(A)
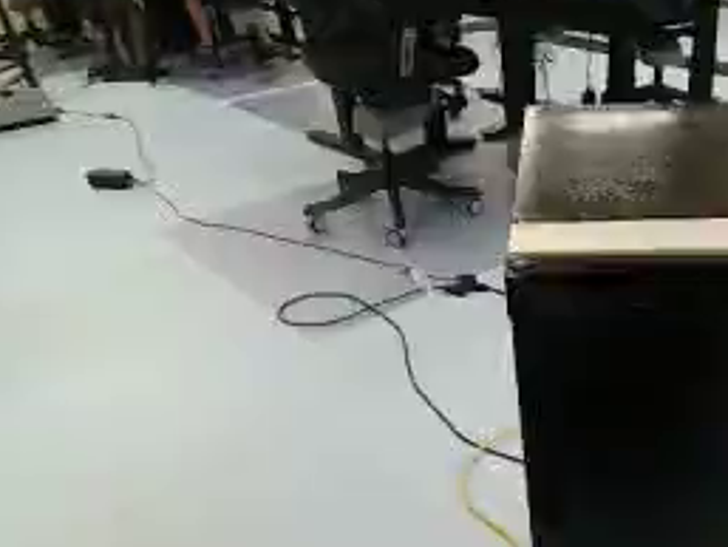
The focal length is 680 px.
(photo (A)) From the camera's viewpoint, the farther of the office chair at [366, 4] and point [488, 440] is the office chair at [366, 4].
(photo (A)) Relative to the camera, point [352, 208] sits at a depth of 2.92 meters.
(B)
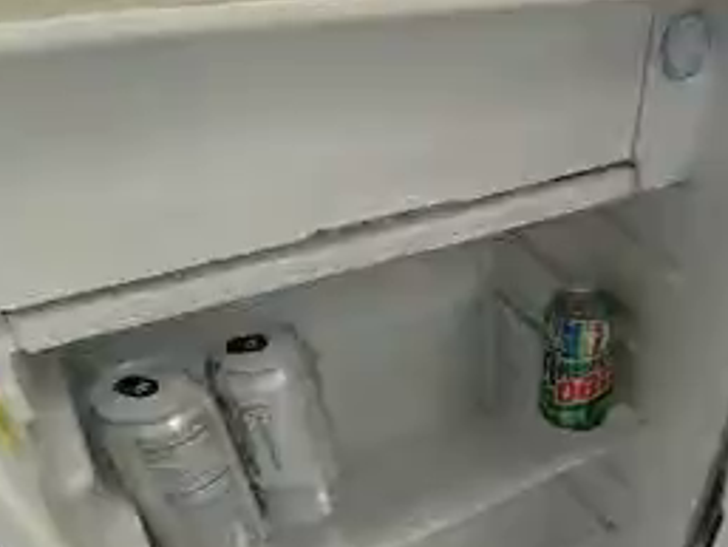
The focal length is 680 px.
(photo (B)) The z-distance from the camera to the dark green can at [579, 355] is 0.52 meters.
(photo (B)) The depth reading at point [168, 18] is 0.23 meters.
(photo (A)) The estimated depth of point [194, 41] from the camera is 5.97 meters.
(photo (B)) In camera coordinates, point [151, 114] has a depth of 0.32 meters.
